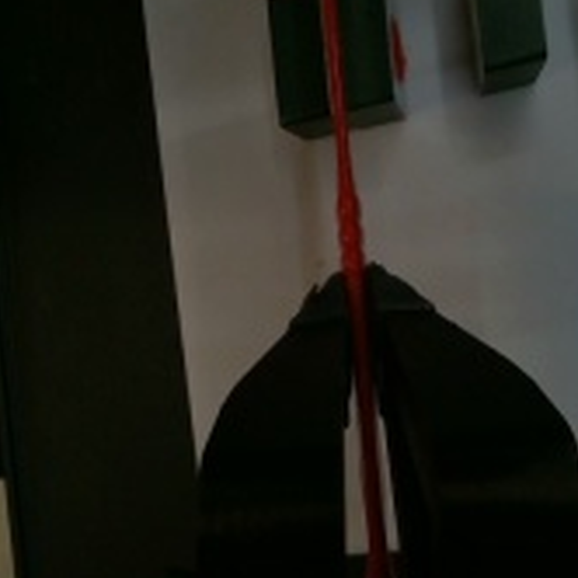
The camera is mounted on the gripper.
Pixel (x=416, y=461) vs pixel (x=134, y=182): is the first one nearer the camera? Reply YES or NO. YES.
What's the distance to pixel (x=527, y=78) from the camera position (cm)? Answer in a sentence. Relative to the camera, pixel (x=527, y=78) sits at a depth of 19.9 centimetres.
Looking at this photo, what's the depth of pixel (x=318, y=363) (cm)? Answer in a sentence. Pixel (x=318, y=363) appears at a camera distance of 9.5 centimetres.
Looking at this photo, what's the depth of pixel (x=64, y=141) (cm)? Answer in a sentence. The camera is separated from pixel (x=64, y=141) by 29.5 centimetres.
Let me know the depth of pixel (x=26, y=231). (Unit: cm) Answer in a sentence. Relative to the camera, pixel (x=26, y=231) sits at a depth of 30.7 centimetres.
What is the depth value of pixel (x=134, y=363) (cm)? Answer in a sentence. The z-distance from the camera to pixel (x=134, y=363) is 28.5 centimetres.
